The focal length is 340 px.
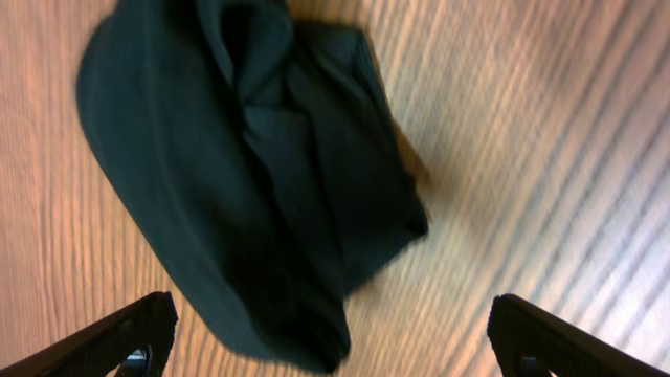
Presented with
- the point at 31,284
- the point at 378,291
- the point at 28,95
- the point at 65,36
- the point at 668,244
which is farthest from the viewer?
the point at 31,284

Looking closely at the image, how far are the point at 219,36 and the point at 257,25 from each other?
0.017 metres

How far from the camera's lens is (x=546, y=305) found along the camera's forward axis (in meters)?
0.141

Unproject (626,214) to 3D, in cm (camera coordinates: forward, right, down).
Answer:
(12.3, 10.8, 1.0)

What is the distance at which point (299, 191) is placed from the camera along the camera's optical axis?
15.3 centimetres

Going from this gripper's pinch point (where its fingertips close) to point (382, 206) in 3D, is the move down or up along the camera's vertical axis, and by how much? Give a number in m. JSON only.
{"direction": "up", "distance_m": 0.026}

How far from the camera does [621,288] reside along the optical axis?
0.426ft

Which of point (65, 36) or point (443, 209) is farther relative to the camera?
point (65, 36)

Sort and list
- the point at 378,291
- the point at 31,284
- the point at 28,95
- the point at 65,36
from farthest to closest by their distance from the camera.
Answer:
the point at 31,284, the point at 28,95, the point at 65,36, the point at 378,291

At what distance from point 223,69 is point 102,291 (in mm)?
194

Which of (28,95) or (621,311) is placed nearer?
(621,311)

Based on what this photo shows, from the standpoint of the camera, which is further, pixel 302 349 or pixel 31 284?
pixel 31 284

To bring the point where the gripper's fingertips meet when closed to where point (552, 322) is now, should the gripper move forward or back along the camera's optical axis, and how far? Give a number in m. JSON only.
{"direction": "back", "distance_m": 0.023}

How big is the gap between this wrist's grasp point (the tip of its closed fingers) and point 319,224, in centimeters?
6.3

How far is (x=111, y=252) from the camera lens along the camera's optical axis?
0.738ft

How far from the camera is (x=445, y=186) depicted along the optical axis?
14.2 centimetres

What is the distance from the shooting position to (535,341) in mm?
75

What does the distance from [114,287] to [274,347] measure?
0.136 meters

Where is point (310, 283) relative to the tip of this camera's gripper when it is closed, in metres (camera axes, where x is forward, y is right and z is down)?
(0.073, -0.010, 0.013)

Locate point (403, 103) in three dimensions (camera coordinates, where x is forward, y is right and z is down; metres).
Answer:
(0.140, 0.029, -0.035)

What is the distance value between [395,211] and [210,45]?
0.356 feet

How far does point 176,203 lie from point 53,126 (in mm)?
119

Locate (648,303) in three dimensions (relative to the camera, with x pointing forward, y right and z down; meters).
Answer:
(0.128, 0.120, 0.044)

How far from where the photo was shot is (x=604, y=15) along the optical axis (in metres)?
0.112

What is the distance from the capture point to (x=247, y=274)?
166 mm

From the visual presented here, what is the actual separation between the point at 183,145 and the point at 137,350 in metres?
0.103

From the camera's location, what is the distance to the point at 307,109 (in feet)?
0.476
